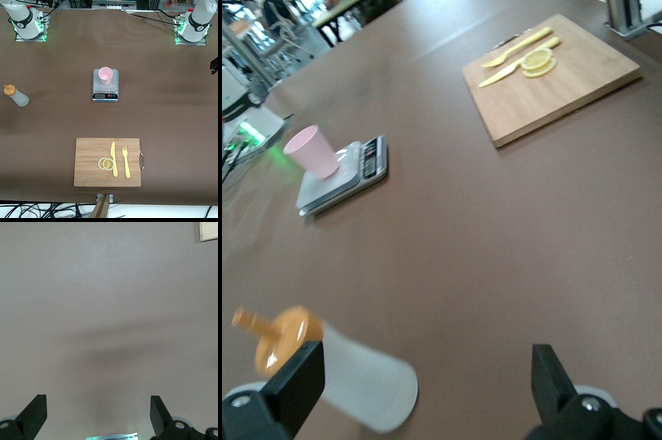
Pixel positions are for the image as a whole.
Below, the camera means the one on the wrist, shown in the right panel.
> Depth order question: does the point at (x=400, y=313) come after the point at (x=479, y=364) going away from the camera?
Yes.
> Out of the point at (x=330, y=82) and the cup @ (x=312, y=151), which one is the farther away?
The point at (x=330, y=82).
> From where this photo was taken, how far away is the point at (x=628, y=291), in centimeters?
32.8 centimeters.
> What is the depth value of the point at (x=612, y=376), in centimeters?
29.0 centimeters.
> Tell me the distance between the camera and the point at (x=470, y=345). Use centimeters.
37.3 centimeters.
